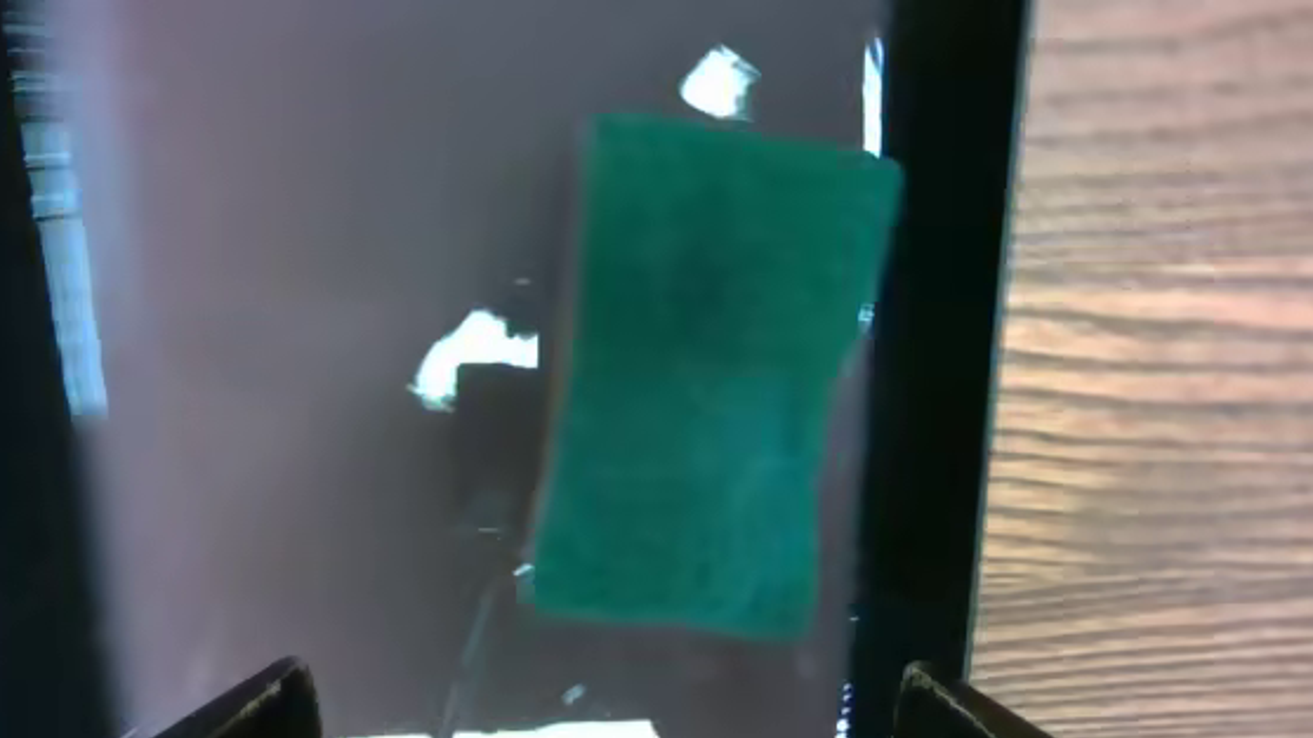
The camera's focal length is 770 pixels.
With the gripper opened to 100 millimetres, will the green sponge fit between the fingers?
Answer:
yes
What's the camera depth reading for the green sponge? Roughly is fine. Write numbers in words.
Answer:
one hundred thirty-one millimetres
Can u tell how long the green sponge is
Roughly is fine. Write numbers in words.
Answer:
eighty-nine millimetres
